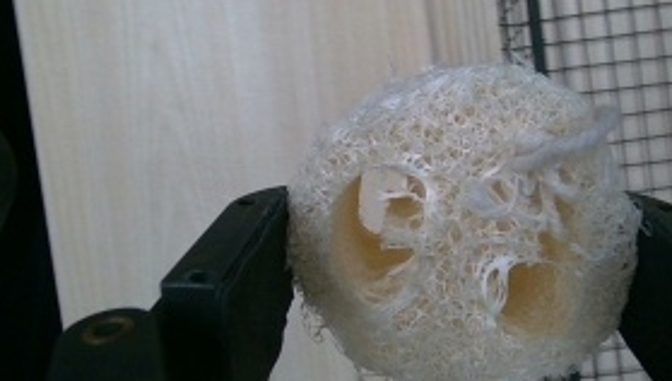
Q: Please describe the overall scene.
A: A black gripper has its jaws on either side of a cream-coloured, fibrous loofah with large hollows and a whitish cord. Behind it are a pale surface with wood grain and, towards the right, a dark wire grid.
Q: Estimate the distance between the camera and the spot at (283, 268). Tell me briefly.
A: I'd say 0.089 m.
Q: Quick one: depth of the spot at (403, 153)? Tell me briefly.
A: Estimated at 0.072 m.
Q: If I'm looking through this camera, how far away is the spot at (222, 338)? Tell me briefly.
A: 0.069 m from the camera.
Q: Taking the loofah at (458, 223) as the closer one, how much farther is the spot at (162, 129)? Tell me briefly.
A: It's 0.207 m deeper.
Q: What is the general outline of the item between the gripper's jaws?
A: Roughly round
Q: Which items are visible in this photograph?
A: The photograph shows a loofah, black gripper jaws, a pale wooden surface and a dark wire grid.
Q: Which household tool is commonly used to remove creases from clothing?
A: An iron
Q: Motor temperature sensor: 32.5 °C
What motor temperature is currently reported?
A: 32.5 °C
